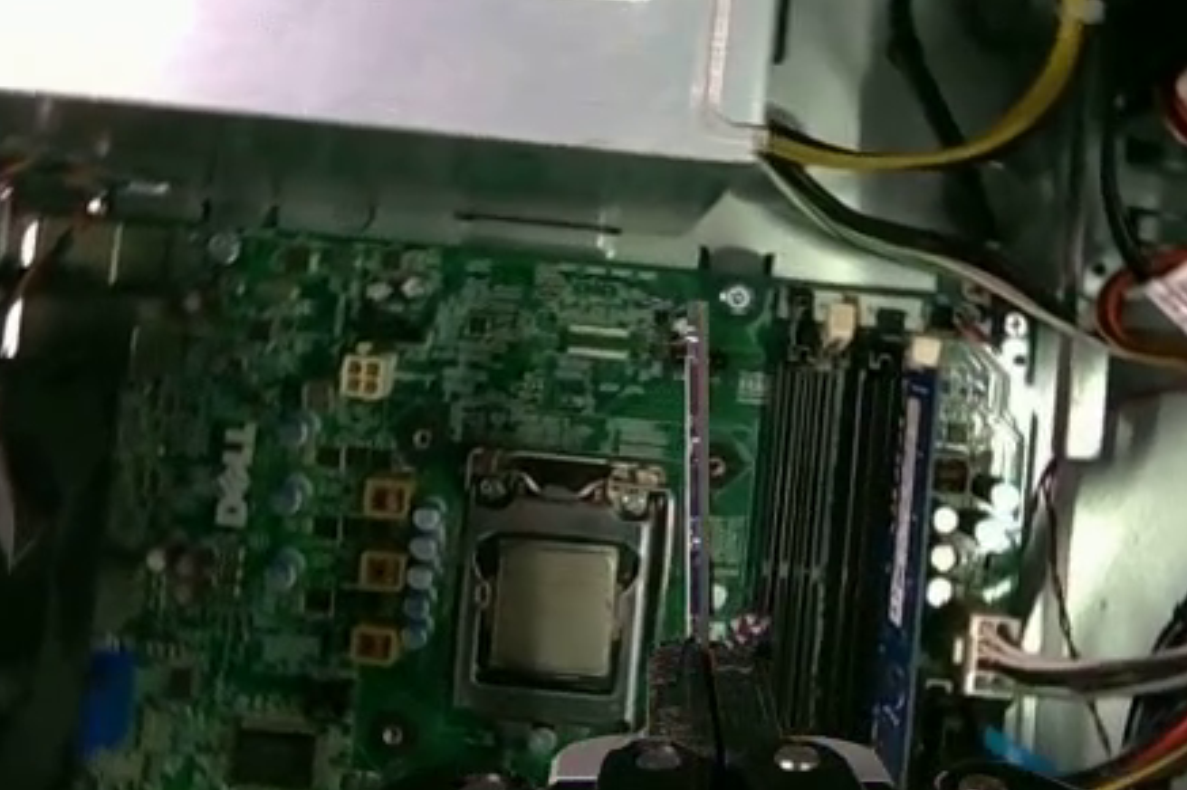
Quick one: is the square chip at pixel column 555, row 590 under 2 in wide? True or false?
True.
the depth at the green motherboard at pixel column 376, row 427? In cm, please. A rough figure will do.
28
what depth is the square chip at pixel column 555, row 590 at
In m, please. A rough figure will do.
0.27
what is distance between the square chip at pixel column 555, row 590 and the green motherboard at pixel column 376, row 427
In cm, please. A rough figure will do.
6
